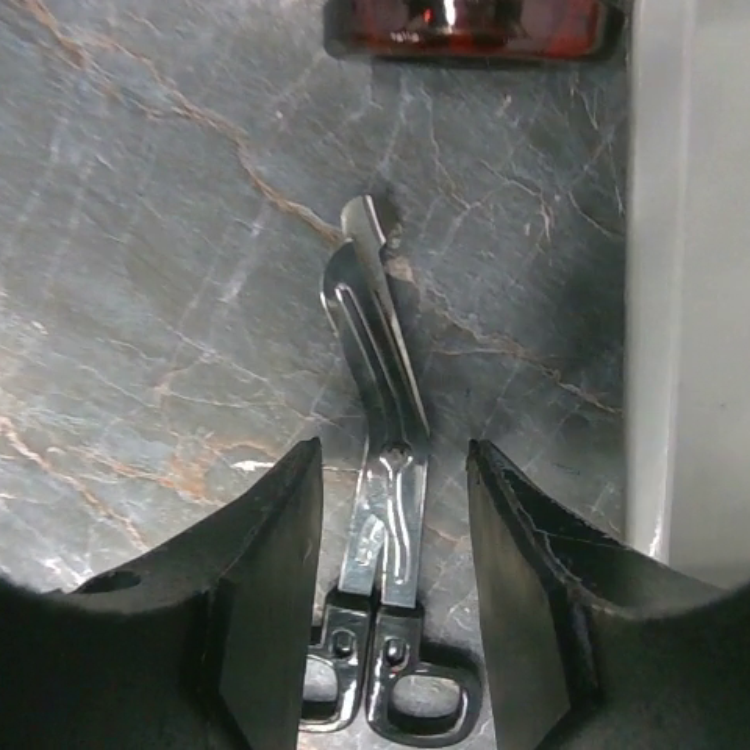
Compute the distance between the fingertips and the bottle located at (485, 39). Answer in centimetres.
It's 8.8 centimetres.

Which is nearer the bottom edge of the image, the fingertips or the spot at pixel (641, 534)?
The spot at pixel (641, 534) is closer to the bottom edge than the fingertips.

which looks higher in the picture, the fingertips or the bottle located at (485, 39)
The bottle located at (485, 39) is higher in the picture.

